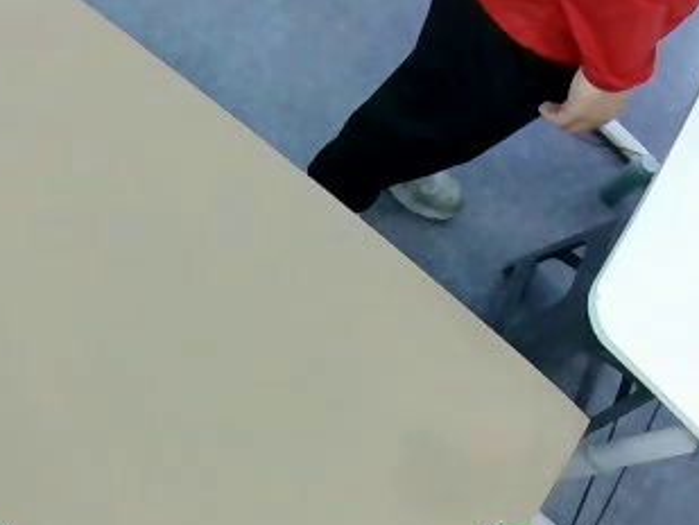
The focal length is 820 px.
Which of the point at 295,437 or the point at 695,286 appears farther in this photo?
the point at 695,286

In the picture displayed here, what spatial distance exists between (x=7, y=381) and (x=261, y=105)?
127.1cm

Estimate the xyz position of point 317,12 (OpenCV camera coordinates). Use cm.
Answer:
(-6.5, -61.6, 195.7)

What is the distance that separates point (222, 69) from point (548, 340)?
0.934 m

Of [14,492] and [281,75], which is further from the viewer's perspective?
[281,75]

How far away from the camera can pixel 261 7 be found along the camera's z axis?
1.910m

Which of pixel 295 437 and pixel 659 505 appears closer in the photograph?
pixel 295 437

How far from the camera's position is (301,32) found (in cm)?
192.1

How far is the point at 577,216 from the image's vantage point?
2050mm

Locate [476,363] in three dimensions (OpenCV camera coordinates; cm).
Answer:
(12.2, 9.4, 77.0)

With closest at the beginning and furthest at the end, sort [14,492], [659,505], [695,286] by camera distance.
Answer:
[14,492]
[695,286]
[659,505]

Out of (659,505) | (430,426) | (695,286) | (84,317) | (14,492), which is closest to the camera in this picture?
(14,492)

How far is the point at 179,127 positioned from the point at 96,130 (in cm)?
7.9

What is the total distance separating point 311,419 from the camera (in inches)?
27.59

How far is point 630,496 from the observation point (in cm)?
182.1

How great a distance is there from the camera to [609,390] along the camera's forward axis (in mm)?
1811

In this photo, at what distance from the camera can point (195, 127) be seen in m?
0.763

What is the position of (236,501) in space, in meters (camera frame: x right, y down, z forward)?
(-0.092, 0.199, 0.658)

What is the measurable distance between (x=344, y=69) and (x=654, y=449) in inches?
46.37

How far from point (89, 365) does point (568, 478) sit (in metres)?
1.399

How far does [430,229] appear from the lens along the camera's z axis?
1.897m

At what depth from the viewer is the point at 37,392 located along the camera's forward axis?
0.637 meters

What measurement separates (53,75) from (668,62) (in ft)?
6.898
